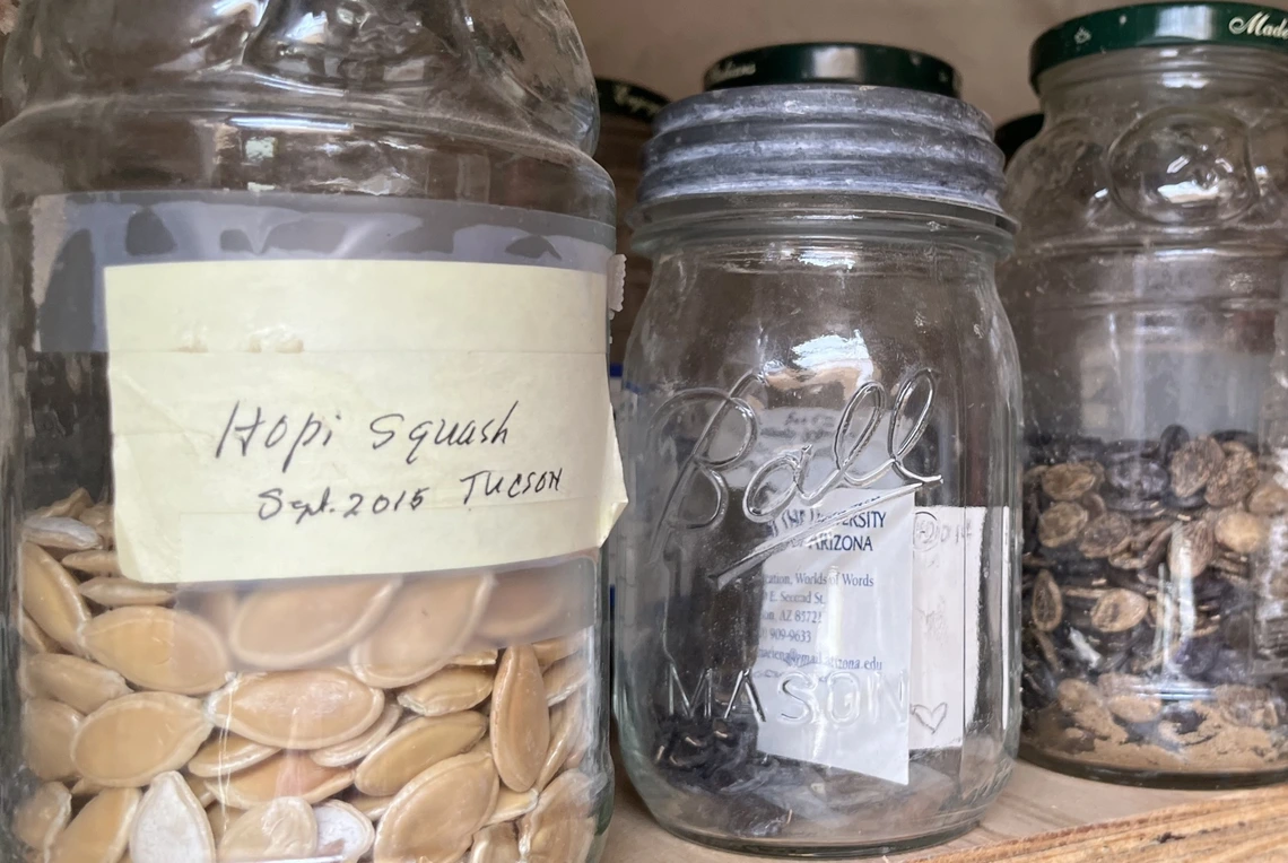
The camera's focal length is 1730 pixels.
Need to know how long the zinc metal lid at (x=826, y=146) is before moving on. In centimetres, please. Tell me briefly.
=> That's around 7.1 centimetres.
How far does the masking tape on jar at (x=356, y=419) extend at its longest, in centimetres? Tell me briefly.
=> Looks like 8.2 centimetres.
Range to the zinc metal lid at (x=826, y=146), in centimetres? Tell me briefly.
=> It's roughly 34.6 centimetres from the lens.
